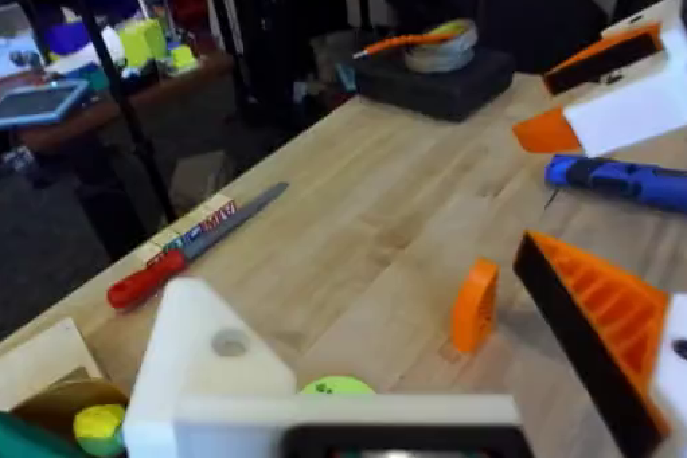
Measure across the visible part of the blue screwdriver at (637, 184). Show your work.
Physical size ~ 4.4 cm
Endpoints: (635, 201), (640, 164)
Size in pixels = sqrt((640 - 635)**2 + (201 - 164)**2) = 37 px
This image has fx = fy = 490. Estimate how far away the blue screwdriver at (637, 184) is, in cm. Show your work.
Depth = focal length * physical size / size in pixels = 490 * 4.4 / 37 = 58.3 cm
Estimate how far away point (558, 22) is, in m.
1.529
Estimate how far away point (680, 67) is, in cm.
24.5
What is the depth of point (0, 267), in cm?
227.7
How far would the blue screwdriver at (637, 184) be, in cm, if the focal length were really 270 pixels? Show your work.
Depth = focal length * physical size / size in pixels = 270 * 4.4 / 37 = 32.1 cm
